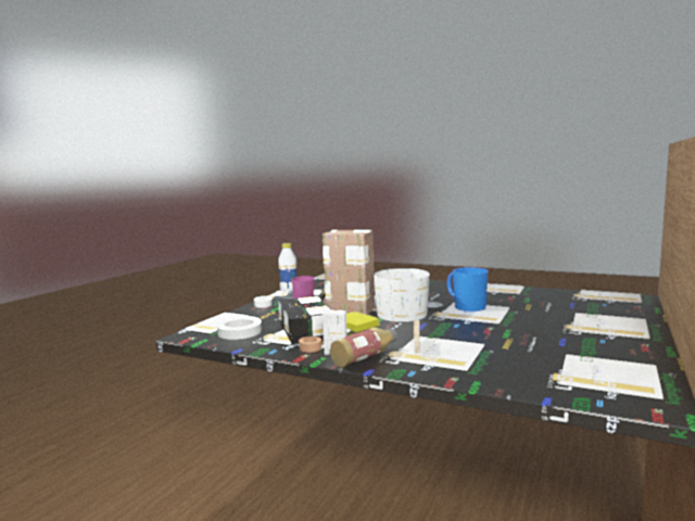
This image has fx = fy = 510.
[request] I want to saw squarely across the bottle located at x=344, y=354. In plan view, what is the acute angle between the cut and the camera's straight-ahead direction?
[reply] around 42°
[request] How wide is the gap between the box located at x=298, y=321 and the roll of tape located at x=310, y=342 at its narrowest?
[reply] around 0.4 inches
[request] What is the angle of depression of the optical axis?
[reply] around 10°
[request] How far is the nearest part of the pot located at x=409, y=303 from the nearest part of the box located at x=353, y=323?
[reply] around 1.9 inches
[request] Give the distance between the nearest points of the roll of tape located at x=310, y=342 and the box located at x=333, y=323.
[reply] around 0.8 inches
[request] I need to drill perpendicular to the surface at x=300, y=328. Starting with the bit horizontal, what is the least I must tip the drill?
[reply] around 0°
